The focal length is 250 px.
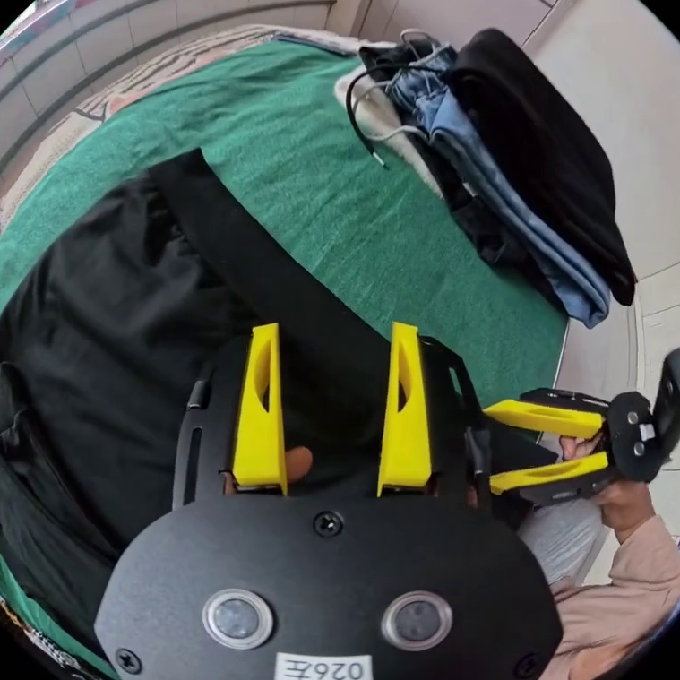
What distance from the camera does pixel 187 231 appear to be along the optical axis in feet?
0.749

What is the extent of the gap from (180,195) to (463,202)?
1.330ft

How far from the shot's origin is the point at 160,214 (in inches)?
8.82

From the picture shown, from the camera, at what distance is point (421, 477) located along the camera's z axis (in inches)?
2.51

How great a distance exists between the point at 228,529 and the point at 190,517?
0.010 metres

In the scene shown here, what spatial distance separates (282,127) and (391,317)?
333 millimetres

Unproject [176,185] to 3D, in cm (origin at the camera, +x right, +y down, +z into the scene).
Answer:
(-19.7, -18.5, 23.0)

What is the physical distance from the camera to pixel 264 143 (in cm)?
28.5

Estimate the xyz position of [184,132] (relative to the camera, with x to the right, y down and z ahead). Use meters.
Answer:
(-0.238, -0.316, 0.260)

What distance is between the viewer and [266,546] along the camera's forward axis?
0.042 m

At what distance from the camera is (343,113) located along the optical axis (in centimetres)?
33.7

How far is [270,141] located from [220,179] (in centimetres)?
10.3

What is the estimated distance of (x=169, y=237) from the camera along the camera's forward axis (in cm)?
22.8

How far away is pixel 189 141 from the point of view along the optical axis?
0.854ft

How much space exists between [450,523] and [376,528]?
18 mm

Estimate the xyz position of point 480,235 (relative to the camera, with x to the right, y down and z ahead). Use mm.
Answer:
(222, -163, 341)

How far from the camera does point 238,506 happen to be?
4.9 centimetres
